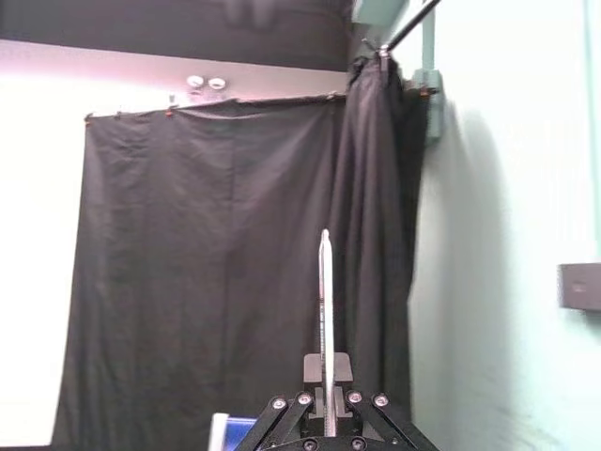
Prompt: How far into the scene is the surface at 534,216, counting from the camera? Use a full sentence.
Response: The camera is separated from the surface at 534,216 by 0.86 m.

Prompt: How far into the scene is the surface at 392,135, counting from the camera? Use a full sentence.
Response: The camera is separated from the surface at 392,135 by 1.11 m.

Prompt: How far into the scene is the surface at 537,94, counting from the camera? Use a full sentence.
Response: The camera is separated from the surface at 537,94 by 0.87 m.

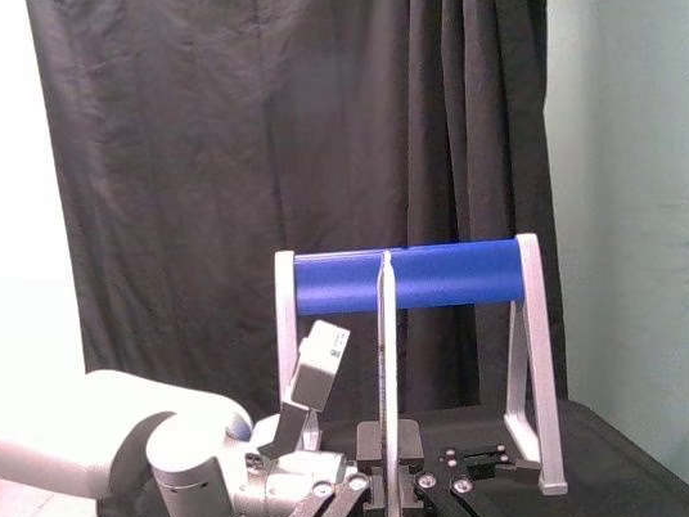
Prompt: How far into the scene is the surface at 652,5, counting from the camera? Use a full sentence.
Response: The camera is separated from the surface at 652,5 by 0.89 m.

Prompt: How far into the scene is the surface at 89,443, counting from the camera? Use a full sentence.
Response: The camera is separated from the surface at 89,443 by 0.40 m.

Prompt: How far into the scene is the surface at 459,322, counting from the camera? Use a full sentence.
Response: The camera is separated from the surface at 459,322 by 1.13 m.

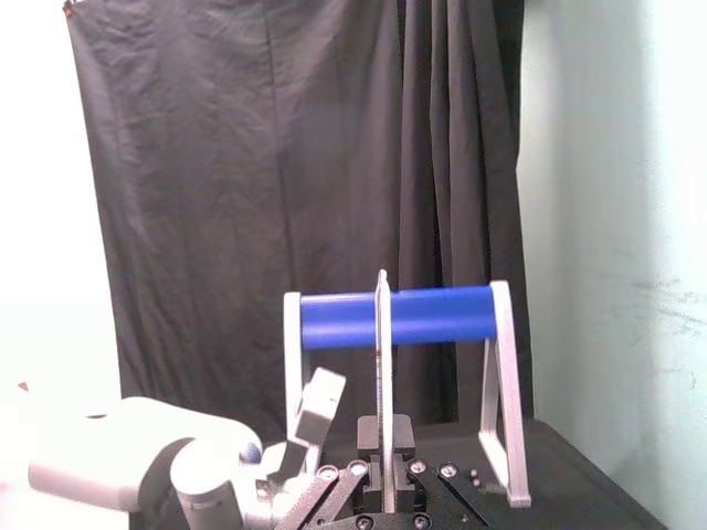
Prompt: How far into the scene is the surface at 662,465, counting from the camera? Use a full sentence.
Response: The camera is separated from the surface at 662,465 by 0.86 m.

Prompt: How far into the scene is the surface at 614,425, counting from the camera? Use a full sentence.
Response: The camera is separated from the surface at 614,425 by 1.00 m.

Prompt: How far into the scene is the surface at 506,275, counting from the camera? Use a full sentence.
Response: The camera is separated from the surface at 506,275 by 0.90 m.

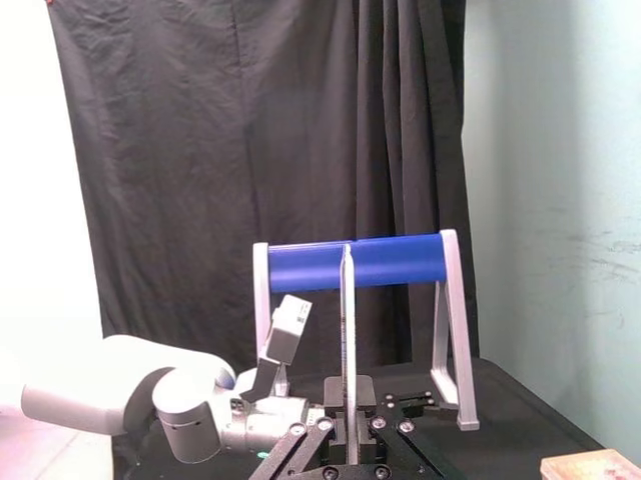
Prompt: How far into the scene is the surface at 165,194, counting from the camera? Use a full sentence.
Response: The camera is separated from the surface at 165,194 by 1.37 m.

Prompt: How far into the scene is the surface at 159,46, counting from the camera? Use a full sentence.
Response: The camera is separated from the surface at 159,46 by 1.32 m.

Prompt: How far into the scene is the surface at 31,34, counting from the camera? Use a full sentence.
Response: The camera is separated from the surface at 31,34 by 1.41 m.

